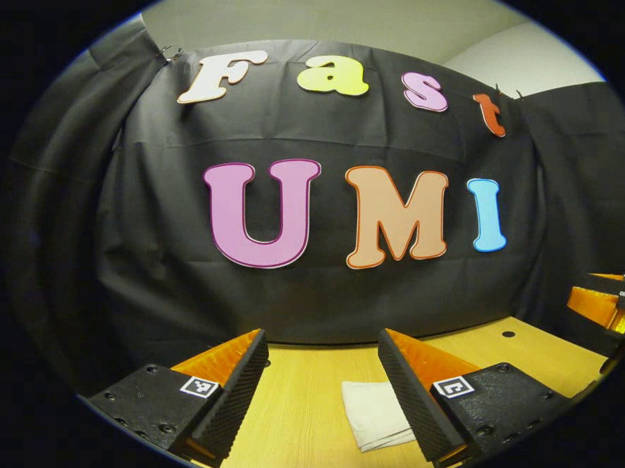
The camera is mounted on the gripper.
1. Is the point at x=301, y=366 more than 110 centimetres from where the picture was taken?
no
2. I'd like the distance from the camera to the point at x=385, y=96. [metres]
0.645
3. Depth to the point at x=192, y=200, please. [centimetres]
56.3
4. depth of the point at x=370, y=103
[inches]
25.0
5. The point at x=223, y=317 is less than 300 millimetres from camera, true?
no
